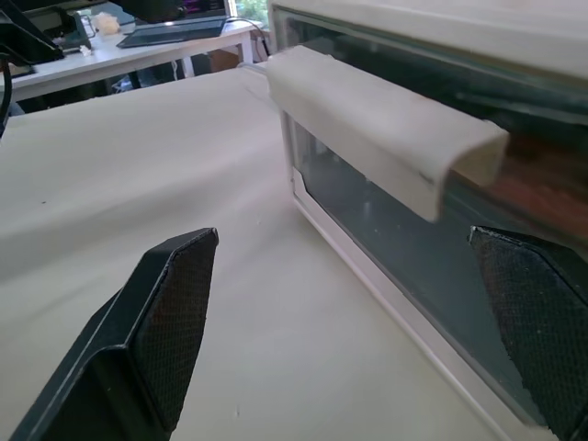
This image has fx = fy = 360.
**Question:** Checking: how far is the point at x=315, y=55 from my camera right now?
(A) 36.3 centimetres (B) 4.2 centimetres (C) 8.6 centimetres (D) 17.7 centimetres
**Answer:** (D)

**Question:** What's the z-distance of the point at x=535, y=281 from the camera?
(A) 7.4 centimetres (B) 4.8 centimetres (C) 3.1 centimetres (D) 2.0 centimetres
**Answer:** (A)

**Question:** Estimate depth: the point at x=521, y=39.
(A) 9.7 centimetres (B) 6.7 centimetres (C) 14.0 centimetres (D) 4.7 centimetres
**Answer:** (A)

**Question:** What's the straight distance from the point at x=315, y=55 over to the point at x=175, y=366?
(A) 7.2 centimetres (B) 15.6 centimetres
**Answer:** (B)

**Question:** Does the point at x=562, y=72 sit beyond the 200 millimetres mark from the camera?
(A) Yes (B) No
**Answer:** (B)

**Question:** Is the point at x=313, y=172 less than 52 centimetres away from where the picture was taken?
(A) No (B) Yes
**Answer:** (B)

